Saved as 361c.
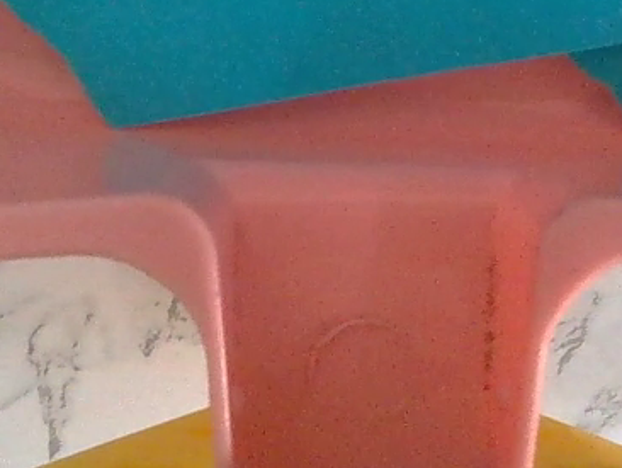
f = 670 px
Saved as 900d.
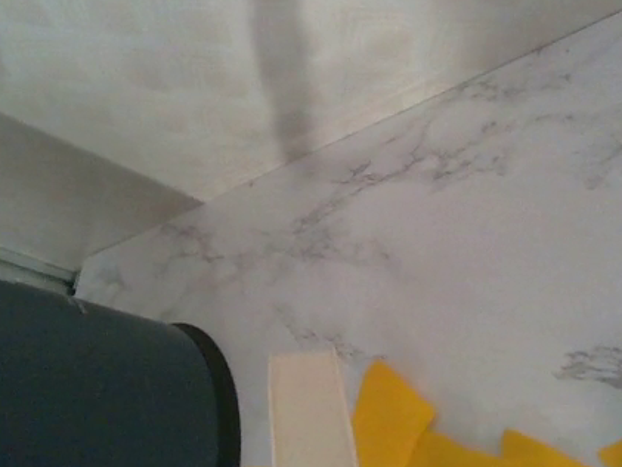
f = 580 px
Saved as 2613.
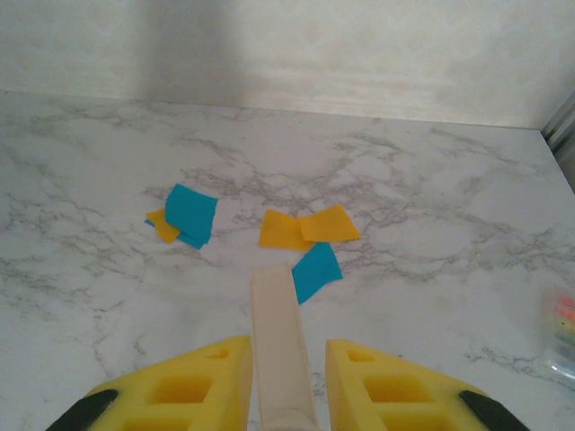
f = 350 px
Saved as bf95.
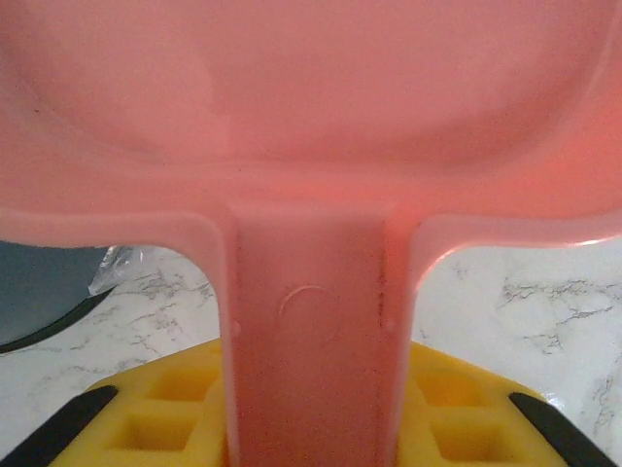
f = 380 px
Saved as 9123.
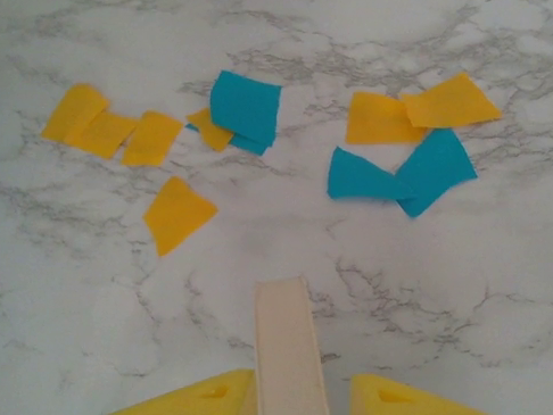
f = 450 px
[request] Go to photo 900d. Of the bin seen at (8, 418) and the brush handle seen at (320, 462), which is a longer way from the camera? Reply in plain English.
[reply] It's the bin.
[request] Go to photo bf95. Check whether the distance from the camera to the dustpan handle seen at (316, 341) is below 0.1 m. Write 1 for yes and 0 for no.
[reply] 1
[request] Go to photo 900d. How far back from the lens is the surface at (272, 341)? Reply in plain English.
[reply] Looks like 0.372 m.
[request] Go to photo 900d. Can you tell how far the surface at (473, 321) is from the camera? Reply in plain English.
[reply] About 0.269 m from the camera.
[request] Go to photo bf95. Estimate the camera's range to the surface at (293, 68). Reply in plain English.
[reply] Estimated at 0.077 m.
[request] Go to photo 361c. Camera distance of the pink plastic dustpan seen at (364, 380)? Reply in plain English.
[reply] I'd say 0.056 m.
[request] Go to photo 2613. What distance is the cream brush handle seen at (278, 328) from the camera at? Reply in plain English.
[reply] 0.094 m, roughly.
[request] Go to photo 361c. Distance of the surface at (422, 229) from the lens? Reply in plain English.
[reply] Maybe 0.054 m.
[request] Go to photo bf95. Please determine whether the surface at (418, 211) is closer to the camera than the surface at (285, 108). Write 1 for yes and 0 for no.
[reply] 1
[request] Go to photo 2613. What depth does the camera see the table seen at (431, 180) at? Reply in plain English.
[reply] Around 0.463 m.
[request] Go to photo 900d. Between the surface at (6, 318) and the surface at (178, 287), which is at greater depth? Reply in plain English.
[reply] The surface at (178, 287) is the more distant one.
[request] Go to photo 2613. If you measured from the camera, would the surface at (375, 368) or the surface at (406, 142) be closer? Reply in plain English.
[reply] The surface at (375, 368) is closest.
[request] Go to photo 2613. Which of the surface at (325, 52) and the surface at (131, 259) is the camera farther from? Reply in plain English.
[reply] The surface at (325, 52), I'd say.
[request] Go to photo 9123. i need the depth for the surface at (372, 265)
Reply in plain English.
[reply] Roughly 0.287 m.
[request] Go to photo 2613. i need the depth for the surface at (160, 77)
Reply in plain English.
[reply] The camera is 0.484 m from the surface at (160, 77).
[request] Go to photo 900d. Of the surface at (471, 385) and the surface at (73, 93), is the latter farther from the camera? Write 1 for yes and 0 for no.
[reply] 1
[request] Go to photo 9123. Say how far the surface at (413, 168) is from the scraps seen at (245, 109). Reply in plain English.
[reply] Close to 0.142 m.
